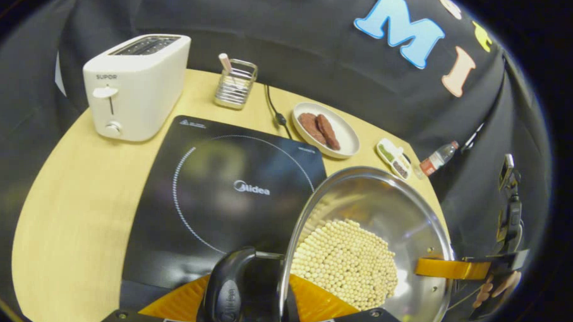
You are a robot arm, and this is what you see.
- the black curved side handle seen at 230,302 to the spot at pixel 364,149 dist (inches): 25.0
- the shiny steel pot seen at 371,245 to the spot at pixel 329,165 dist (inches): 10.8
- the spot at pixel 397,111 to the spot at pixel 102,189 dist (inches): 40.9
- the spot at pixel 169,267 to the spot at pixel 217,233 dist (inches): 2.8
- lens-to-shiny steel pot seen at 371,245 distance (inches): 9.0
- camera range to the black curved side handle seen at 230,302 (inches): 3.1
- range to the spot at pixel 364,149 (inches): 24.8
